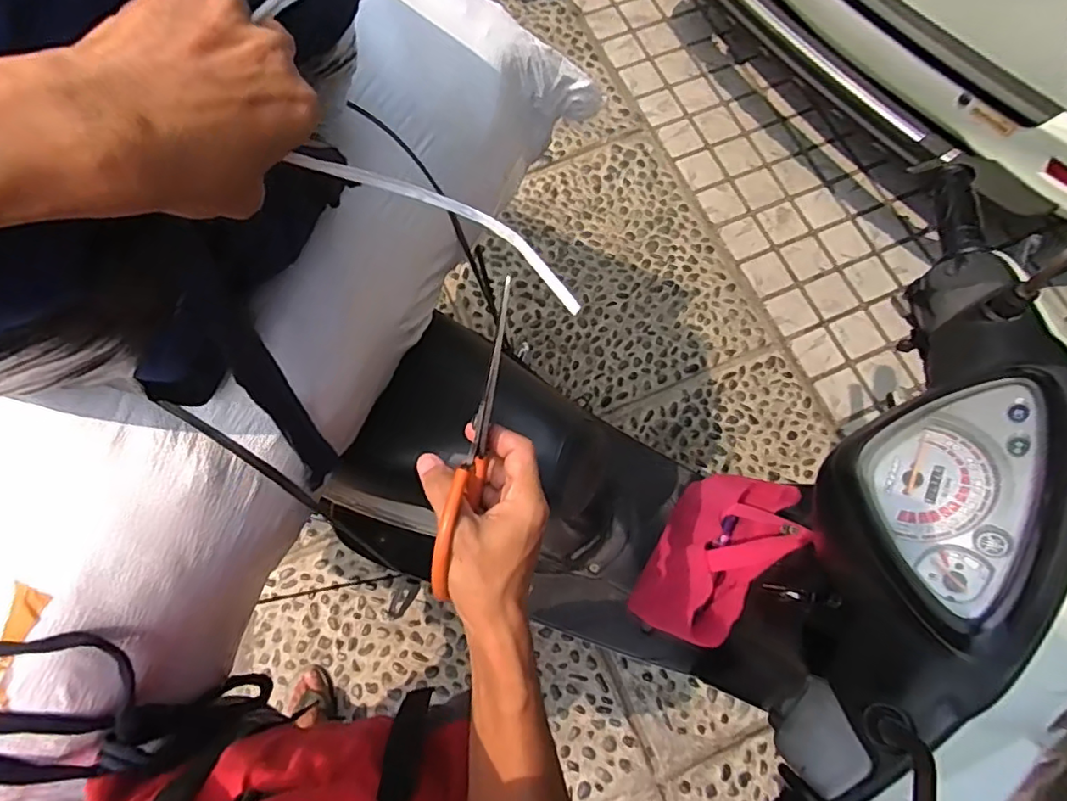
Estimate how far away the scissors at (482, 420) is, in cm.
36.8
